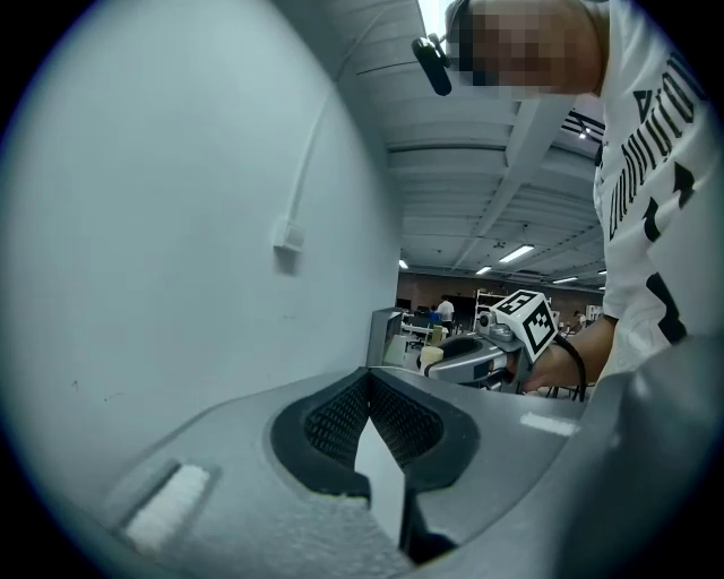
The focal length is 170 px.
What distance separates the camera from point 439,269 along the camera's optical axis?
17.767ft

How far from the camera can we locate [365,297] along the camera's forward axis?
1.30 m

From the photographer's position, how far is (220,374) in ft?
1.11

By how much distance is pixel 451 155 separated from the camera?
49.94 inches

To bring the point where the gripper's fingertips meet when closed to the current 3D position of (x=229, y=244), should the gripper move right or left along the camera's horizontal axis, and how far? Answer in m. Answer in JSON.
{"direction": "left", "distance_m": 0.343}

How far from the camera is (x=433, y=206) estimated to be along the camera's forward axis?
2.41 m

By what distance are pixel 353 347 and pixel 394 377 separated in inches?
44.94

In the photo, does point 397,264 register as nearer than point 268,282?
No

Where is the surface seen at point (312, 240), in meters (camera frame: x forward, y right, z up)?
(0.656, -0.206, 0.189)

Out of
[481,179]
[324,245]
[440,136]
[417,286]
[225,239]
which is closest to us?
[225,239]

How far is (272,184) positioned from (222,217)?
0.19m

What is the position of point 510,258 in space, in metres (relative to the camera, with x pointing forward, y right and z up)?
(2.790, 2.938, 0.583)

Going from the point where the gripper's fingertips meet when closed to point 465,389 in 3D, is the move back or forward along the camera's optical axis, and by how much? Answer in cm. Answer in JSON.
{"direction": "back", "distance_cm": 3.8}

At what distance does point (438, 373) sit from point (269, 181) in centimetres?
61.2

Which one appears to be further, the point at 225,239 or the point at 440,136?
the point at 440,136

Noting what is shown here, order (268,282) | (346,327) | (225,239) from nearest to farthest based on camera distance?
(225,239) < (268,282) < (346,327)

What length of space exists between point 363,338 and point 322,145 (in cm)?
129.1

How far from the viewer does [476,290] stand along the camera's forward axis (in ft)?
17.29

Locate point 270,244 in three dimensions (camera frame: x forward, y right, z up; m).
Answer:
(0.475, -0.284, 0.130)

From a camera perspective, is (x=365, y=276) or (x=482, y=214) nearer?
(x=365, y=276)

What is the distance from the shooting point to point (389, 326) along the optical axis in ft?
5.12

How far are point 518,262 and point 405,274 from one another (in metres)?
3.55

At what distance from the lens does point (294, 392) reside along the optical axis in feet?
0.25

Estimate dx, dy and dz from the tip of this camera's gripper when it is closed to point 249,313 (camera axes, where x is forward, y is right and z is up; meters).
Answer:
(0.319, -0.333, -0.022)

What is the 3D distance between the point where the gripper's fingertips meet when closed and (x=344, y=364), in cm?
106.8

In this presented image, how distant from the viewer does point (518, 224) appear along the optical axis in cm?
221.5

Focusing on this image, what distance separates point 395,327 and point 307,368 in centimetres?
131.0
